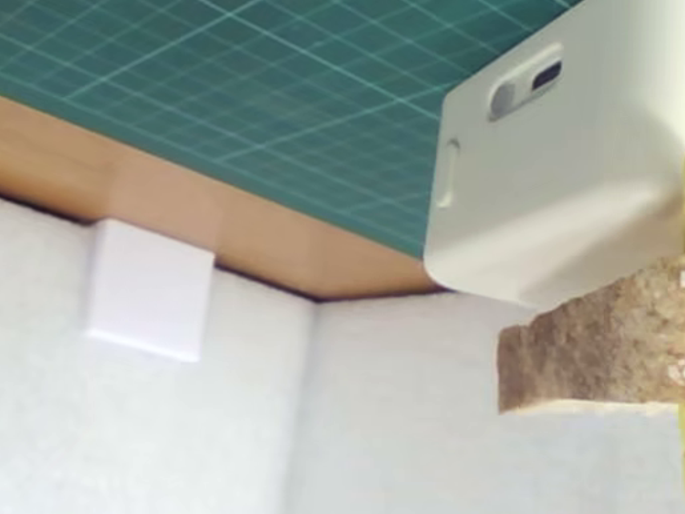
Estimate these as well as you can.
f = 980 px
Query: Work out which of the block at (579, 151) and point (390, 272) is closer to the camera.
Result: The block at (579, 151).
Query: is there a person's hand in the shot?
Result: No, no hand visible.
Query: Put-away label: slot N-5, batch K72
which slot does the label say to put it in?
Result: N-5
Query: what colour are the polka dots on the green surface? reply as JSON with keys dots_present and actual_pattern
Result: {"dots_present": false, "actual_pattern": "grid of light lines"}
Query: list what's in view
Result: Mat, wood-coloured strip, pale walls, white square piece, off-white rounded casing, rough brown chunk, yellow-green strip at the edge.
